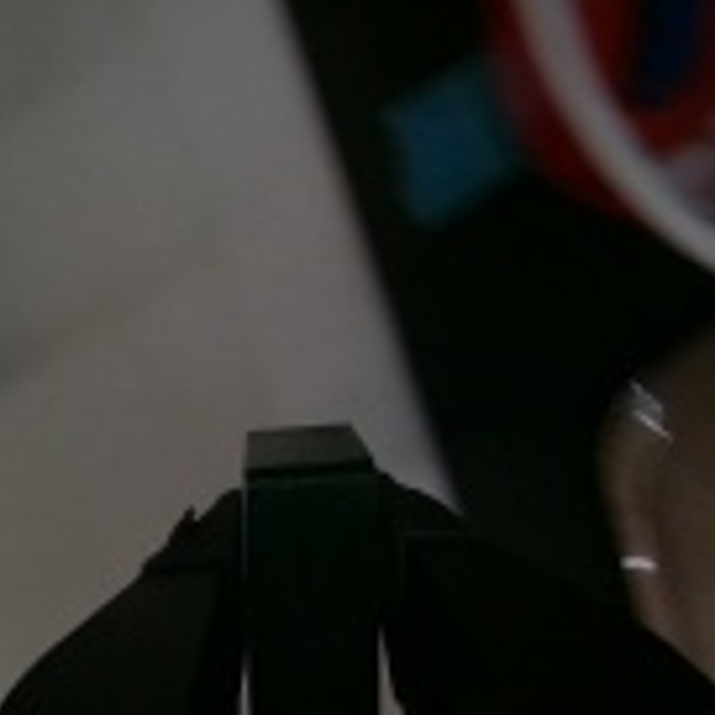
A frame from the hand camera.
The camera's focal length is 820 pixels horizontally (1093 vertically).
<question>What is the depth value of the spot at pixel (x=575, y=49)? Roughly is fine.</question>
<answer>109 mm</answer>
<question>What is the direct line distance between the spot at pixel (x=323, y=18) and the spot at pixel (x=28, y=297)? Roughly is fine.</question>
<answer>94 mm</answer>
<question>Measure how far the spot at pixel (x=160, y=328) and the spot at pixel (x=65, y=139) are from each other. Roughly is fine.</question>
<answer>44 mm</answer>
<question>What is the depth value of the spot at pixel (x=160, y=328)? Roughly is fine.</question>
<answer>213 mm</answer>
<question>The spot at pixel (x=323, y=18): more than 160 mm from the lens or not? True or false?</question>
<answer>true</answer>
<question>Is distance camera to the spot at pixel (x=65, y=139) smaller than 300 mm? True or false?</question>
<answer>true</answer>
